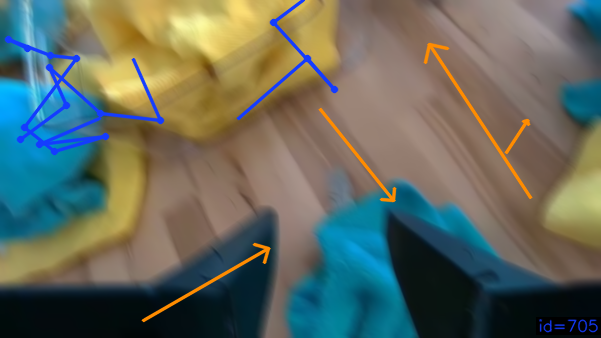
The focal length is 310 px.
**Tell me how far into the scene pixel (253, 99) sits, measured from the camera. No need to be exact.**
10 in

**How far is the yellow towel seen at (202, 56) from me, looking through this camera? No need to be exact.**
8 in

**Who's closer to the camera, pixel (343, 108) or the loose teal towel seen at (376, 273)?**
the loose teal towel seen at (376, 273)

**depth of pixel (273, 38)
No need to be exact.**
8 in

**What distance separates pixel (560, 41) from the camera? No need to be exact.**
9 in

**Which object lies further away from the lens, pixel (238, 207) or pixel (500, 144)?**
pixel (238, 207)

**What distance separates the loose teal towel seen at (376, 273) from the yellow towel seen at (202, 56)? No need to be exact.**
7 in

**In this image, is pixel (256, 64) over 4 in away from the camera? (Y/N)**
Y

